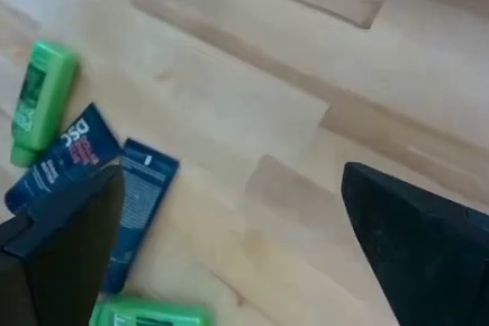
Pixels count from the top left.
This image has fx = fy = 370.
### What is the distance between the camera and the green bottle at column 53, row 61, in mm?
~266 mm

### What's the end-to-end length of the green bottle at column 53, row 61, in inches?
~3.9 in

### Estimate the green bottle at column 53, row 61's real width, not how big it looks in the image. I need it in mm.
~34 mm

